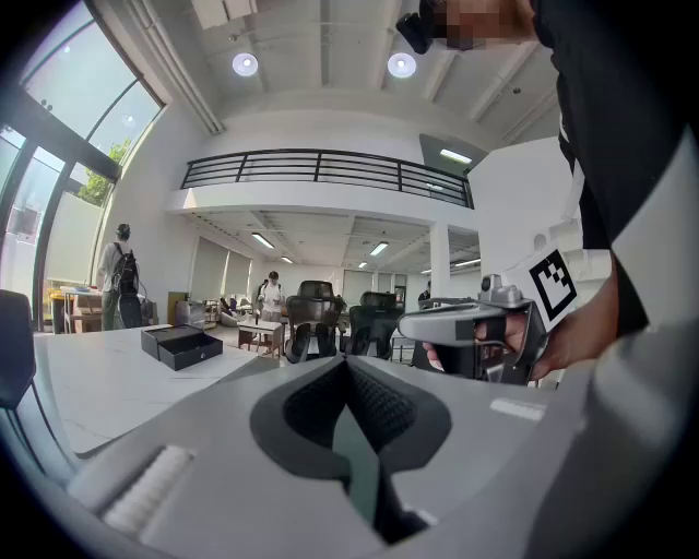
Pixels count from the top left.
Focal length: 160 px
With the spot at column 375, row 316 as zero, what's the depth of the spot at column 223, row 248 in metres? 3.31 m
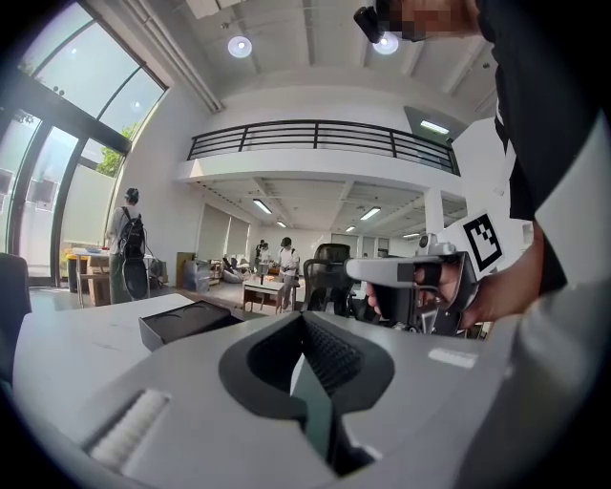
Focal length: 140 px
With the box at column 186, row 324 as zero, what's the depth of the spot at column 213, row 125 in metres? 2.65 m
